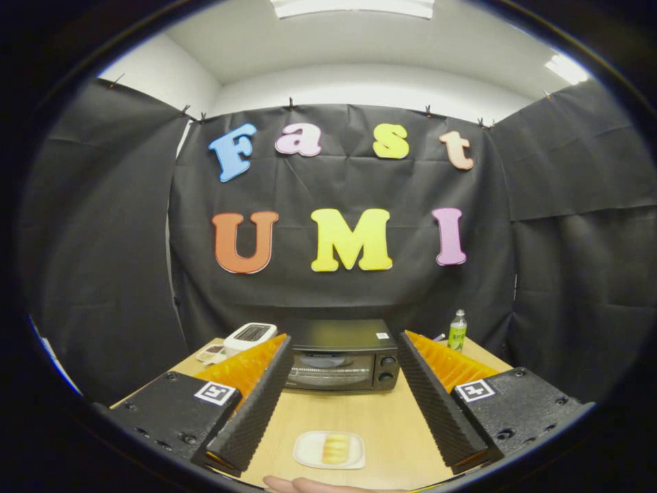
Question: Check whether the distance from the camera to the green bottle at (457, 331) exceeds 40 centimeters. (yes/no)
Answer: Yes.

Question: In this image, is the black toaster oven at (342, 355) over 74 centimeters away from the camera? (yes/no)
Answer: No.

Question: How far off is the spot at (237, 203) from whoever took this picture in cm? Digits only.
Answer: 101.7

Question: Looking at this photo, what's the depth of the wooden table at (346, 413) in cm? Digits only.
Answer: 40.7

Question: Find the depth of the white pop-up toaster at (249, 335). Give it in cm. Digits only.
Answer: 63.1

Question: need distance the black toaster oven at (342, 355) to the green bottle at (457, 331)
Give it in cm. Digits only.
Answer: 43.0

Question: Not the pixel distance, the real one: how far is the spot at (305, 97) from the spot at (295, 261) in cm? Digits only.
Answer: 123.4

